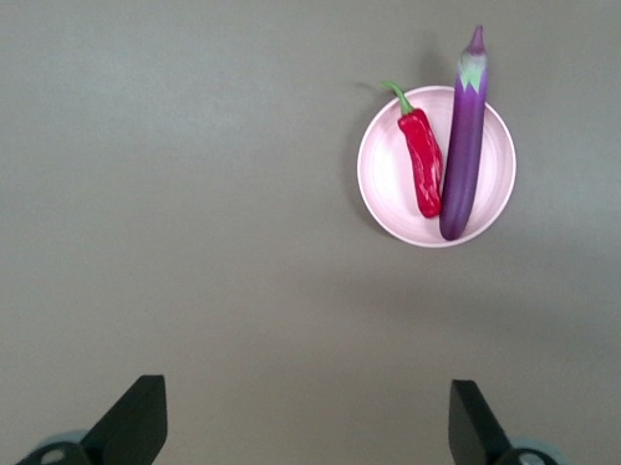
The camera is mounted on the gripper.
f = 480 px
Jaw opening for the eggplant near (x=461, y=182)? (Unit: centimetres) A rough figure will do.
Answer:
4 centimetres
